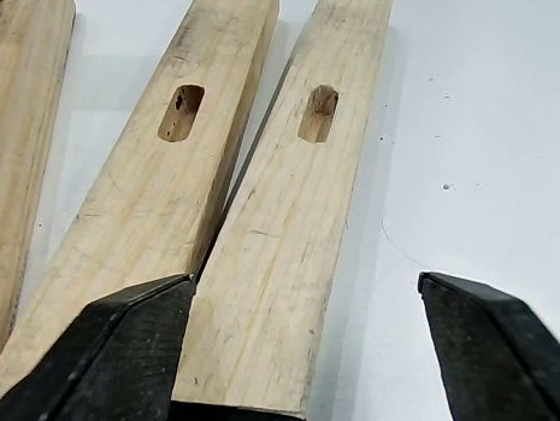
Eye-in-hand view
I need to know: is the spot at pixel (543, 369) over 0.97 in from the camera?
yes
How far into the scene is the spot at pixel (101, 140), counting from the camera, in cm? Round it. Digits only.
17
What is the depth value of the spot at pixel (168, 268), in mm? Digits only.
116
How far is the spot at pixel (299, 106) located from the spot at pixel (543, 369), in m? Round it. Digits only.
0.13
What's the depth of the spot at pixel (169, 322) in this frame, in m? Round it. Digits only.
0.08
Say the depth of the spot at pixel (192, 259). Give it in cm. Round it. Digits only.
12
